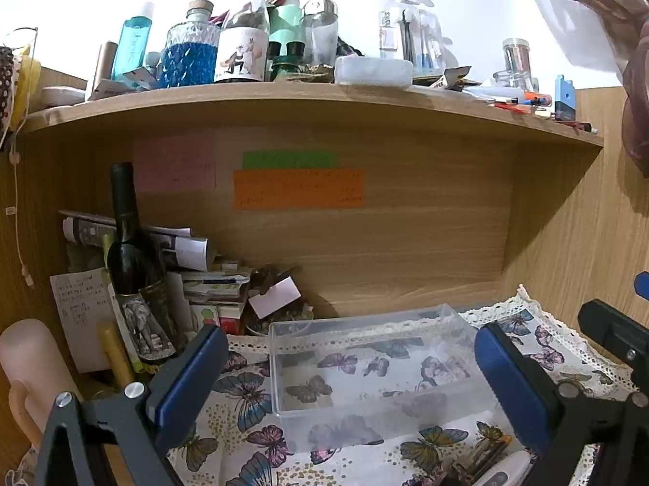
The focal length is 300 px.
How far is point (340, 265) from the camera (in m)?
0.507
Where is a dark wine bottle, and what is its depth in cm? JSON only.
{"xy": [135, 267], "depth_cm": 25.0}
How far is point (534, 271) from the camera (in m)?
0.494
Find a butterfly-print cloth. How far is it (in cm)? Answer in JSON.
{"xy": [245, 485], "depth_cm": 19.8}
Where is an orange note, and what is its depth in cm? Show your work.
Position in the image: (269, 188)
Endpoints: (234, 189), (363, 188)
Apparent span = √((363 - 234)² + (189 - 188)²) = 129 px
Actual span ≈ 20.6 cm
Depth = focal length × actual span / apparent span = 300 × 20.6 / 129 = 47.9 cm
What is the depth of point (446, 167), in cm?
49.9
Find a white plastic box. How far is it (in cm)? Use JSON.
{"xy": [358, 380], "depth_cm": 36.7}
